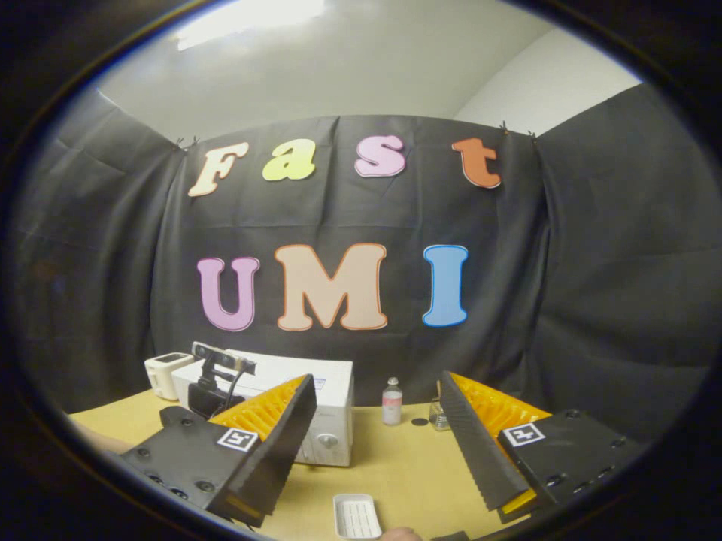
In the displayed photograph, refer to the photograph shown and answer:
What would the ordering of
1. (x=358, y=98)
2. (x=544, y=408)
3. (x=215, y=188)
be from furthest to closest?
(x=358, y=98)
(x=215, y=188)
(x=544, y=408)

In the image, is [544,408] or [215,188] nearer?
[544,408]

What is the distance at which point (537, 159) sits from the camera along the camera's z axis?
0.75m

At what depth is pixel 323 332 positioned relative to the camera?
2.391ft

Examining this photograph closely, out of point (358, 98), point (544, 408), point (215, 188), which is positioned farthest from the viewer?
point (358, 98)

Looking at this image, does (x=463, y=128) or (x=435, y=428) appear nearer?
(x=435, y=428)

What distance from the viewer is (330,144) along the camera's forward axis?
2.642 ft

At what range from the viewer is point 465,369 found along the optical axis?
2.335 ft

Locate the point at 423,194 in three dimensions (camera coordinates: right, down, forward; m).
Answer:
(0.210, -0.296, 0.769)

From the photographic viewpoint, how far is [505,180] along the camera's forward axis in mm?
768

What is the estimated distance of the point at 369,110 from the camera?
1703 millimetres

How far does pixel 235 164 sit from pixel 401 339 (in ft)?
3.28

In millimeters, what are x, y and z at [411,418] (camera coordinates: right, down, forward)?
(153, 538, 624)

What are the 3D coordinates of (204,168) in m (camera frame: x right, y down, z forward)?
(-0.713, -0.520, 0.817)

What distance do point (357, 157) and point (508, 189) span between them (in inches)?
23.53

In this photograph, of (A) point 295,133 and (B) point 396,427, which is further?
(A) point 295,133

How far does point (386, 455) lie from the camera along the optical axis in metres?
0.43

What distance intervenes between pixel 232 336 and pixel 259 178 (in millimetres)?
672

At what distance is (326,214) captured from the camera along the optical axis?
0.78m

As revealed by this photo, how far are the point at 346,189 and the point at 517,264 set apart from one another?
669mm

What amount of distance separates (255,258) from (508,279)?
0.88 metres

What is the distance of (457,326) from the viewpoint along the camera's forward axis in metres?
0.73

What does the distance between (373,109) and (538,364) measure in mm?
2364
